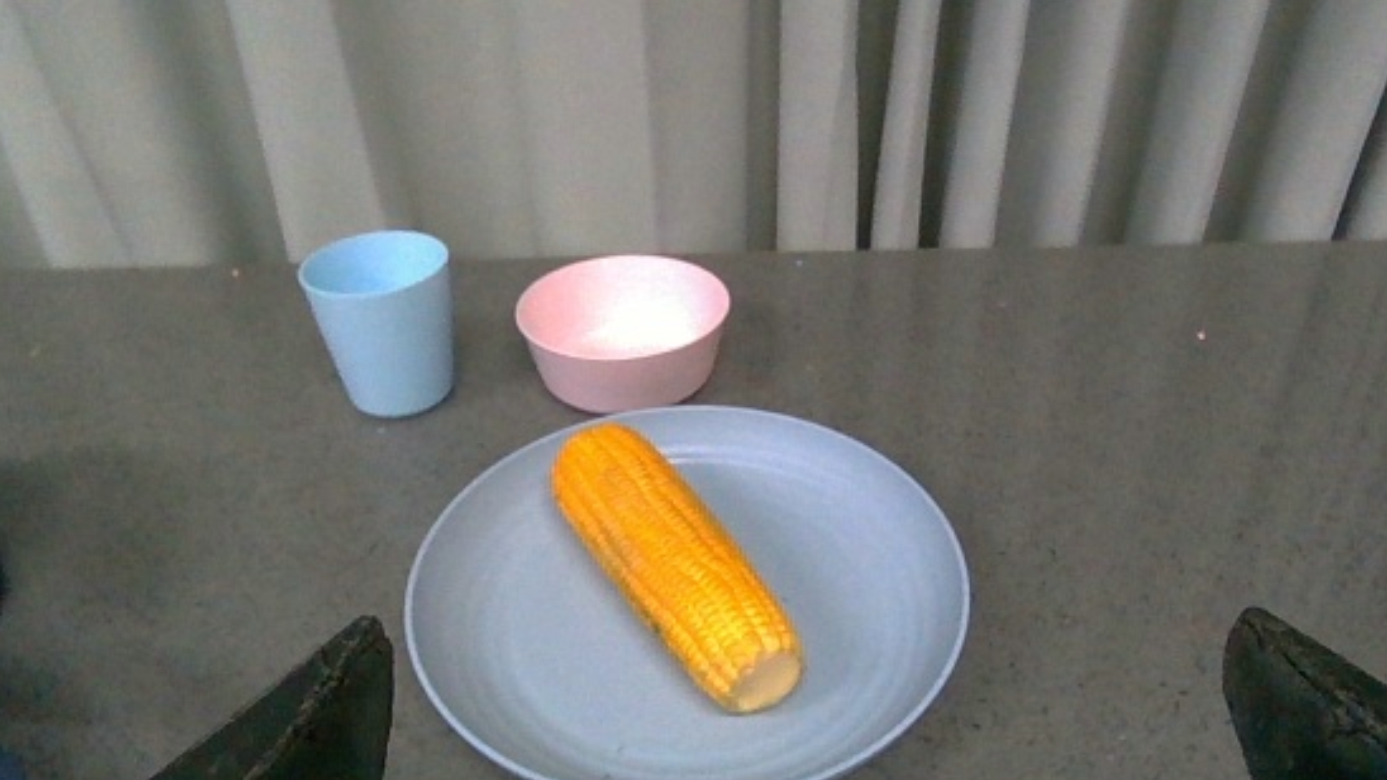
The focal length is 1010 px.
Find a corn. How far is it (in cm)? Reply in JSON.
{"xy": [628, 502], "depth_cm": 40.9}
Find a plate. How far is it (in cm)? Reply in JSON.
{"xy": [545, 669], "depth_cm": 39.4}
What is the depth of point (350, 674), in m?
0.088
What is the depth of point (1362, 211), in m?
0.716
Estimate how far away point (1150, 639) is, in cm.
41.0
